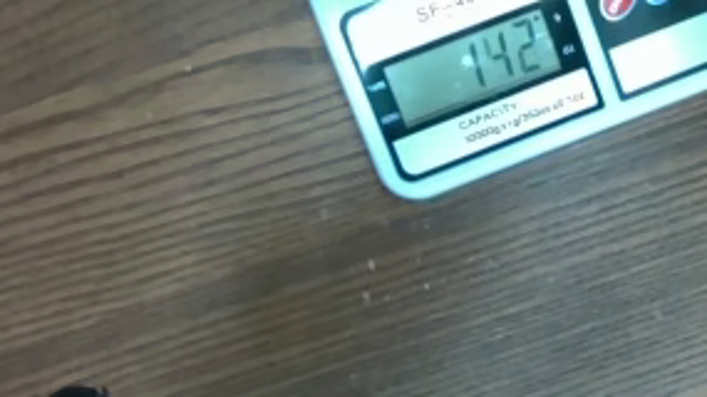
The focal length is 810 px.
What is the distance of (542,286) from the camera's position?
0.875 ft

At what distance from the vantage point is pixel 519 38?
0.797 ft

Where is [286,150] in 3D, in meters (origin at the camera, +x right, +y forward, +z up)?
(-0.021, 0.274, 0.016)

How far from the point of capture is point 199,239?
0.920ft

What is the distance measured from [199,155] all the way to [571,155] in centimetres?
12.3

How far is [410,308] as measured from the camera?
0.896 feet

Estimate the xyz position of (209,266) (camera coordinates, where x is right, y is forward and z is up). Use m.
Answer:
(-0.045, 0.281, -0.022)

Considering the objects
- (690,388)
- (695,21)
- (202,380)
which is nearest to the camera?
(695,21)

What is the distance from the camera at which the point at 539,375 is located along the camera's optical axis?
26.9cm

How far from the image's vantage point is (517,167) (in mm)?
265

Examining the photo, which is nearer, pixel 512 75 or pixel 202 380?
pixel 512 75

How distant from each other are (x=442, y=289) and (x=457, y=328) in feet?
0.047

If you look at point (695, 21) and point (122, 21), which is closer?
point (695, 21)

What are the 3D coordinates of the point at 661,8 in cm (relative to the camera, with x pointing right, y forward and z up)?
(9.6, 23.7, 5.9)

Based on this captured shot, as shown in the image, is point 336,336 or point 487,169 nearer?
point 487,169

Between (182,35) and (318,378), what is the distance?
0.398 feet

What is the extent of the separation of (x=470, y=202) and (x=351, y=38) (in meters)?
0.067

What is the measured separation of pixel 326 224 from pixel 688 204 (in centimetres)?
12.2

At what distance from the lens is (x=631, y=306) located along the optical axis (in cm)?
26.3

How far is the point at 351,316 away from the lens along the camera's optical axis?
276 mm

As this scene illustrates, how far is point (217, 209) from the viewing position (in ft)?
0.915

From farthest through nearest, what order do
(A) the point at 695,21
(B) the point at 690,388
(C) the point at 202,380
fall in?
1. (C) the point at 202,380
2. (B) the point at 690,388
3. (A) the point at 695,21

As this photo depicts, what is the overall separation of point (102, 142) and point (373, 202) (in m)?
0.090
